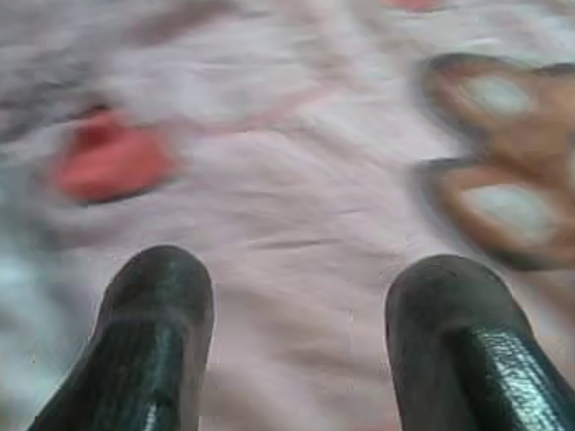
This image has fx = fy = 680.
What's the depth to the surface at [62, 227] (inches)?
Depth: 9.5 in.
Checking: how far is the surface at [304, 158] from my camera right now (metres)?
It's 0.287 m away.
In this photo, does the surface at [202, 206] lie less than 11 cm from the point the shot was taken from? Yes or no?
no
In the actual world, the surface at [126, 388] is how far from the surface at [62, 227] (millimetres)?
That's roughly 191 mm.
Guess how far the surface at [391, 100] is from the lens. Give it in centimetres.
Roughly 32.7 cm from the viewpoint.
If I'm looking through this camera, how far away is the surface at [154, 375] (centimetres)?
That's 6.5 cm.
